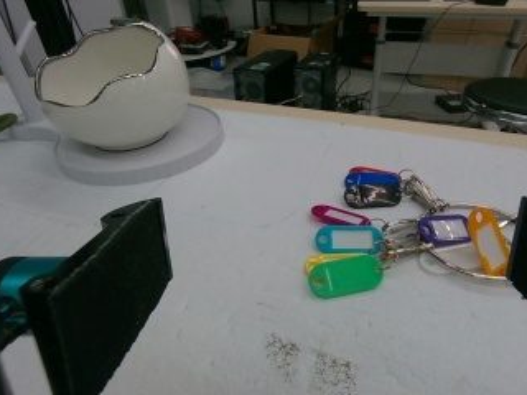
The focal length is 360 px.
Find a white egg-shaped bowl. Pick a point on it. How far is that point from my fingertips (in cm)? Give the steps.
Where the fingertips would meet: at (327, 218), depth ≈ 11.2 cm
White egg-shaped bowl: at (111, 86), depth ≈ 28.5 cm
Forward = object depth − fingertip depth = 28.5 − 11.2 = 17.3 cm
Right of the fingertips ≈ -16.0 cm
Down from the fingertips ≈ -9.5 cm
Straight-line distance = √(forward² + right² + down²) = √(17.3² + (-16.0)² + (-9.5)²) = 25.4 cm
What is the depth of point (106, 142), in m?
0.322
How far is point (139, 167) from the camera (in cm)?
32.0
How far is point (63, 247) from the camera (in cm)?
25.5
